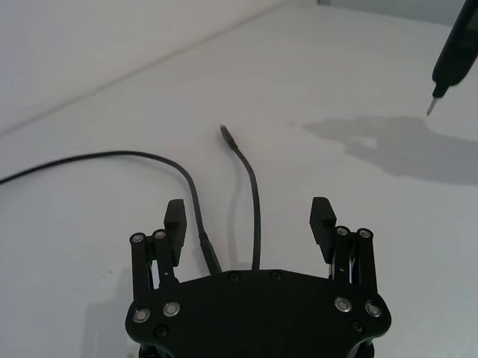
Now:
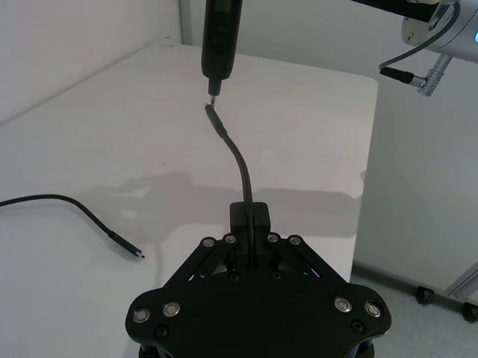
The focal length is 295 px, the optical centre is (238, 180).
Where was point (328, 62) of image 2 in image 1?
out of view
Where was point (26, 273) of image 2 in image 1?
[151, 206]
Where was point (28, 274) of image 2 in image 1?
[152, 208]
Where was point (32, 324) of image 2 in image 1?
hidden
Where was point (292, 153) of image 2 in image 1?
[454, 128]
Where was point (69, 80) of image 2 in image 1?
[203, 36]
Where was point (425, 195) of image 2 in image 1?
out of view
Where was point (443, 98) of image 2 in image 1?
out of view
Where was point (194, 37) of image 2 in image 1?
out of view
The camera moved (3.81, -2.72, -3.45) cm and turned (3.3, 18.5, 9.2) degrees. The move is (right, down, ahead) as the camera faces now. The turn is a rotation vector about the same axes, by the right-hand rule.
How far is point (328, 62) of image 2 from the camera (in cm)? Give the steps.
In image 1: out of view, so can't triangulate
Depth by eye ≈ 70.3 cm
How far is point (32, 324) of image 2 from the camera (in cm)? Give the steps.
In image 1: hidden, so can't triangulate
Depth by eye ≈ 23.3 cm
